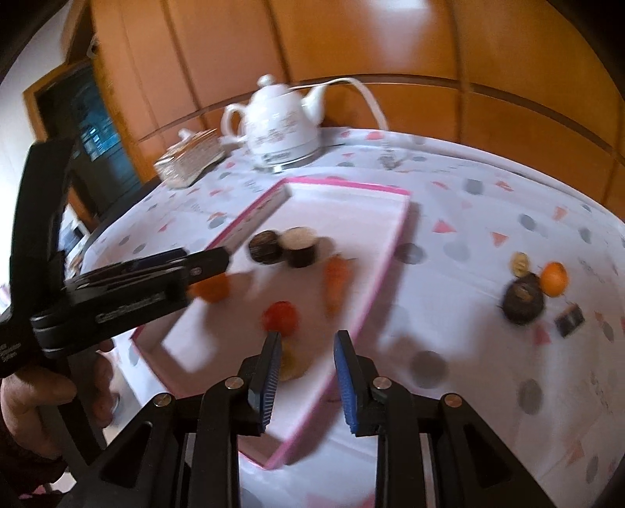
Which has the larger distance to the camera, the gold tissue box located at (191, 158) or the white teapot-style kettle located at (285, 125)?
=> The gold tissue box
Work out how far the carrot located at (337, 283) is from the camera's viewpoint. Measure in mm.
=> 207 mm
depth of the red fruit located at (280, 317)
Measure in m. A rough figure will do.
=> 0.18 m
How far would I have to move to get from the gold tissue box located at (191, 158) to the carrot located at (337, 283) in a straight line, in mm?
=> 537 mm
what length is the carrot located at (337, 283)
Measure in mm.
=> 58 mm
